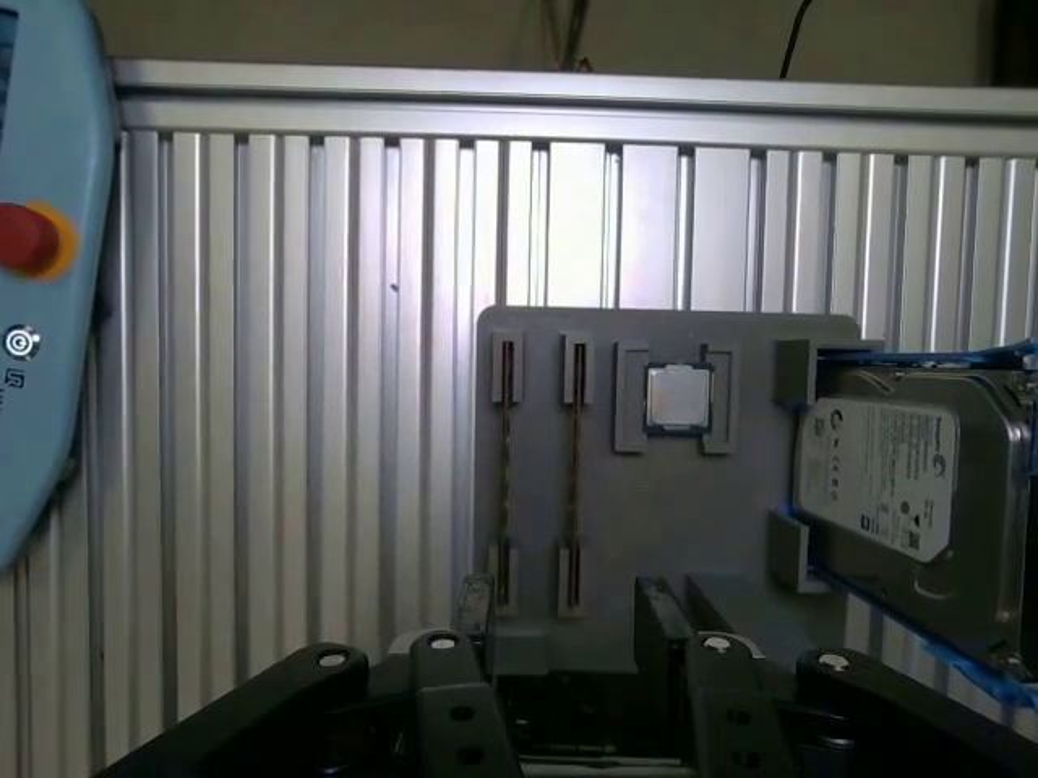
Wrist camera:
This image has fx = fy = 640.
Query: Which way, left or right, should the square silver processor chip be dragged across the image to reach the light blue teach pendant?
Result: left
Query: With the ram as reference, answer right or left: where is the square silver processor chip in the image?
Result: right
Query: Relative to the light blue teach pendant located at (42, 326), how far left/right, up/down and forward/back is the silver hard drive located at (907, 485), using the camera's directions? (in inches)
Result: right: 15.2, down: 2.7 and back: 2.3
